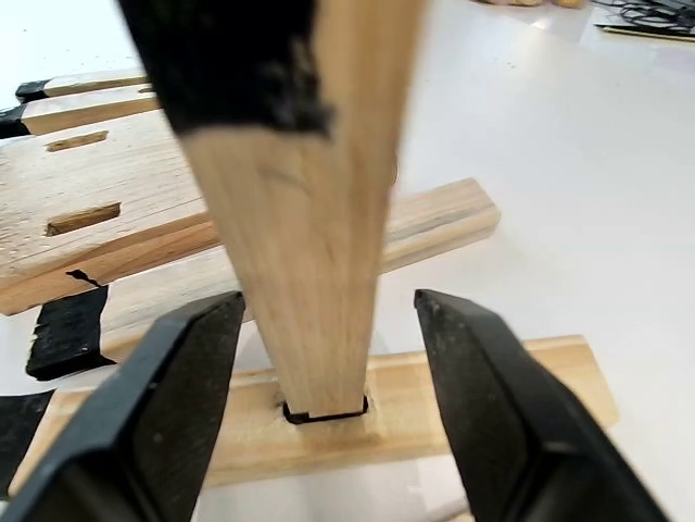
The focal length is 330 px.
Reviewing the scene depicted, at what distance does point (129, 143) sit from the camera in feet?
0.717

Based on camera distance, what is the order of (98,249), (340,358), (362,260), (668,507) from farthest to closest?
(98,249)
(668,507)
(340,358)
(362,260)

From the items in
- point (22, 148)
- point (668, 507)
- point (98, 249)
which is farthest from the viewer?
point (22, 148)

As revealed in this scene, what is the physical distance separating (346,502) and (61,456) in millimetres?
95

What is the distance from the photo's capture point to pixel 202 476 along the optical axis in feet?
0.249

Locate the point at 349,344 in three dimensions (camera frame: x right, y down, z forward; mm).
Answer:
(3, 16, 80)

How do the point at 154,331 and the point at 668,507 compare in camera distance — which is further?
the point at 668,507

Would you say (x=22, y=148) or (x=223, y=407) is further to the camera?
(x=22, y=148)

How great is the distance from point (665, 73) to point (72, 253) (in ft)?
1.918

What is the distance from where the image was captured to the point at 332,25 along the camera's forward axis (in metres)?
0.035

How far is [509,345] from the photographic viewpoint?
67mm

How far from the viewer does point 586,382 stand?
126mm

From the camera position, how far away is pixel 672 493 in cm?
11.9

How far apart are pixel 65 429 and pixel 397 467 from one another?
0.104m

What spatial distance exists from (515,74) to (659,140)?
153 millimetres

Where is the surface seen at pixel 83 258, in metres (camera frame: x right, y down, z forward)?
(-0.125, -0.011, 0.162)

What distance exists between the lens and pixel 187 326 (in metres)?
0.074

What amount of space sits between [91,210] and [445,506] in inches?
8.47

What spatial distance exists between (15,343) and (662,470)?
0.280 m

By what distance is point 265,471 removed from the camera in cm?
11.7

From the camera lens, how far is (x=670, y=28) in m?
0.462

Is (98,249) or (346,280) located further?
(98,249)

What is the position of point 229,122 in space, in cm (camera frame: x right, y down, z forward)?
(-1.4, -2.0, 4.2)
